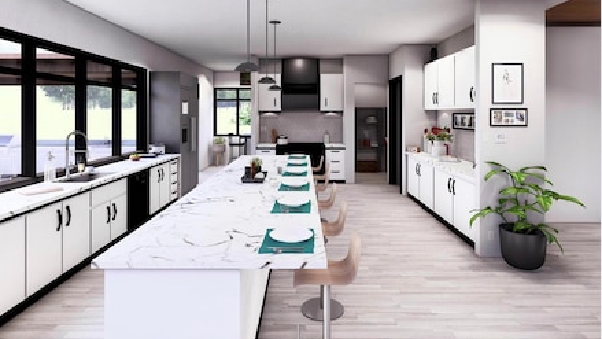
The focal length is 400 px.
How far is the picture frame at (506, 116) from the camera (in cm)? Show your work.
Edges: (489, 117), (528, 117)
Real size ≈ 40.5 cm
Size in the image = 528 - 489 = 39 px
Distance = focal length · real size / size in the image = 400 · 40.5 / 39 = 415.4 cm
